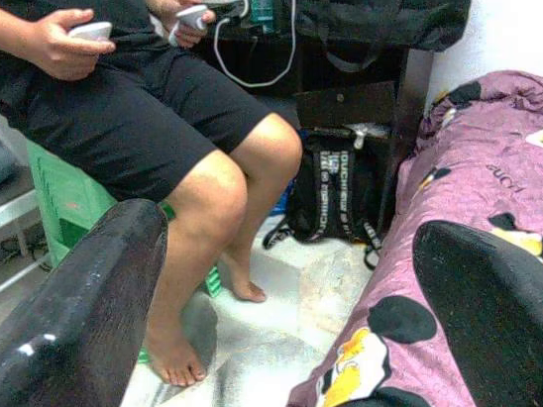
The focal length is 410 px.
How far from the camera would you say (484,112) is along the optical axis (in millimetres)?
1129

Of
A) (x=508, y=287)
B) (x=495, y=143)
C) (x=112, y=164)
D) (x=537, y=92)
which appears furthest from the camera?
(x=537, y=92)

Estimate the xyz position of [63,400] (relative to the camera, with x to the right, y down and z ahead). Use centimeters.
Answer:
(-2.9, 2.8, 5.5)

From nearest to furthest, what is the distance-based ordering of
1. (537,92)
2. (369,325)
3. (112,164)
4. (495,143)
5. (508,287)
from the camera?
(508,287) → (369,325) → (112,164) → (495,143) → (537,92)

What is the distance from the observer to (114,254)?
70mm

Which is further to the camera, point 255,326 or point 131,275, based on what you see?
point 255,326

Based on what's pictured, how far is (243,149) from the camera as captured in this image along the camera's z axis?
789mm

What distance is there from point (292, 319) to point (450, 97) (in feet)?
2.74

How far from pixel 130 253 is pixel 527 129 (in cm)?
117.8

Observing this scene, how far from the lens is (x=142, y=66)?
760 mm

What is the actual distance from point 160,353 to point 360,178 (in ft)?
2.45

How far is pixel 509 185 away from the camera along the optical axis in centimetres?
82.6

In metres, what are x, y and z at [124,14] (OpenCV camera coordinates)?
(-0.271, -0.349, 0.730)

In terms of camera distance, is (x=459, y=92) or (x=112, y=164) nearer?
(x=112, y=164)

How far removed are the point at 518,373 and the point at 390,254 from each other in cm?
66.1

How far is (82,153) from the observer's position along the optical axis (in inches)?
26.24

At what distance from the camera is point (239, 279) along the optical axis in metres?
1.10

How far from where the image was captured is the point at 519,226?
0.70m

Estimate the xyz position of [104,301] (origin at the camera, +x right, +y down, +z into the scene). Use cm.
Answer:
(-2.6, 1.5, 6.3)

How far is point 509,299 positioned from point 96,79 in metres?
0.72

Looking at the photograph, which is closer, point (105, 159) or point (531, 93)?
point (105, 159)

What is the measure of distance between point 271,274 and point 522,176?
70.7 cm

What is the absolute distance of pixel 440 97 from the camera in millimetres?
1305
